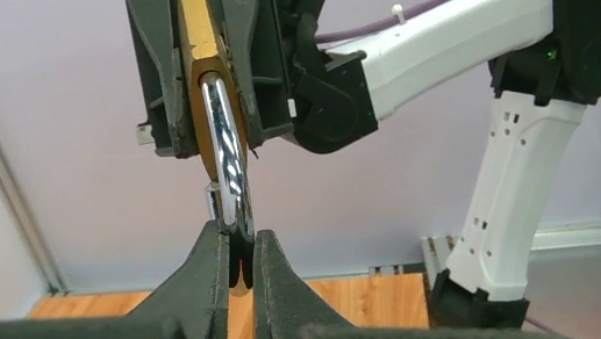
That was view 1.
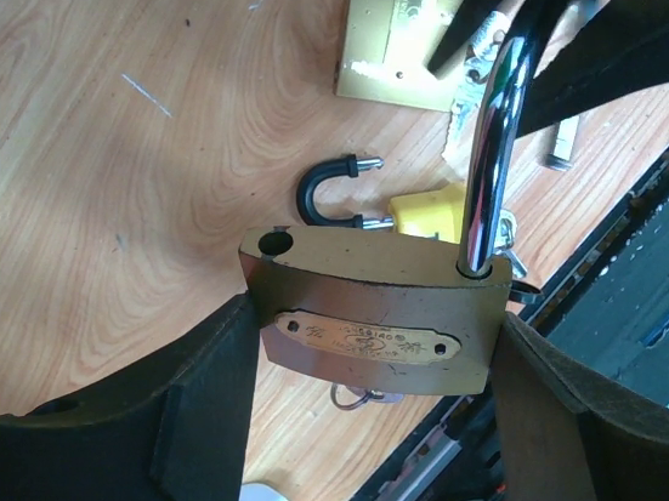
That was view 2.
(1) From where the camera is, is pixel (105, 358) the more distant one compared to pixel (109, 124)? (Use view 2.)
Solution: yes
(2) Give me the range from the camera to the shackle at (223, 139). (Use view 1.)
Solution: 14.0 centimetres
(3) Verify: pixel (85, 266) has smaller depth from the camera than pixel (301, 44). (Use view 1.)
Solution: no
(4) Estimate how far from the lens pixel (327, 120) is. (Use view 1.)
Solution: 33.6 centimetres
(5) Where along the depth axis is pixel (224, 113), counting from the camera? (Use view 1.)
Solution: 14.3 centimetres
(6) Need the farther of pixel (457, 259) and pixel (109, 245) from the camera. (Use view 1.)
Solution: pixel (109, 245)
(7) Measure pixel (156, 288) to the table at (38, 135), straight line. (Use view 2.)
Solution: 7.7 centimetres
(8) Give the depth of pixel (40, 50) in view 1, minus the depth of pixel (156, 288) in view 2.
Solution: 54.1 centimetres
